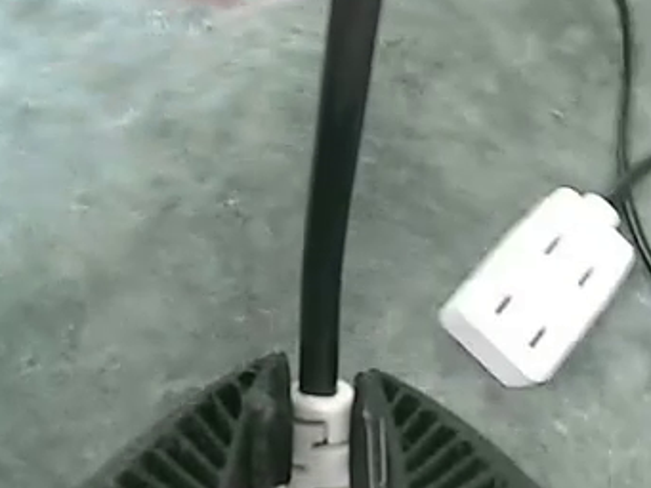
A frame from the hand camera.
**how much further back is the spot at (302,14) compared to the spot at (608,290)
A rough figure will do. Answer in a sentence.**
The spot at (302,14) is more remote from the camera than the spot at (608,290) by 4 cm.

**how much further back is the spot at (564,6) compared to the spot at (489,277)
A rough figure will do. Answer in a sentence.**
The spot at (564,6) is more remote from the camera than the spot at (489,277) by 5 cm.

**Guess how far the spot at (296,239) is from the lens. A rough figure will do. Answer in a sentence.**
The camera sees the spot at (296,239) at a depth of 24 cm.

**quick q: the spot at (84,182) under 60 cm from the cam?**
yep

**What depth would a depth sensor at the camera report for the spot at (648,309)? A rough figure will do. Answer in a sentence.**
The estimated depth of the spot at (648,309) from the camera is 24 cm.

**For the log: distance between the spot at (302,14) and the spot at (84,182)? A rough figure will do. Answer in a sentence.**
The actual distance between the spot at (302,14) and the spot at (84,182) is close to 8 cm.

